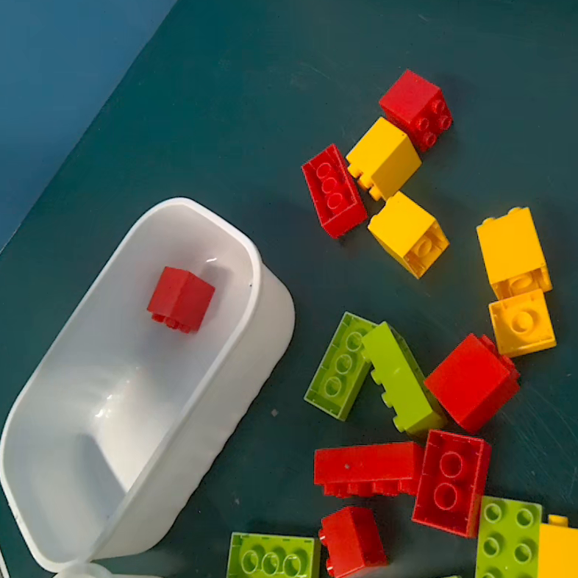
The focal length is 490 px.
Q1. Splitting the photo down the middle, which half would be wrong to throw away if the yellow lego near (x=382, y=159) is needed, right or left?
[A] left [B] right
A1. [B]

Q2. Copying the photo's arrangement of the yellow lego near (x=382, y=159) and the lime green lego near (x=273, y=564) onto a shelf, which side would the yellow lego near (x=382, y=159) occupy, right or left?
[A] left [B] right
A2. [B]

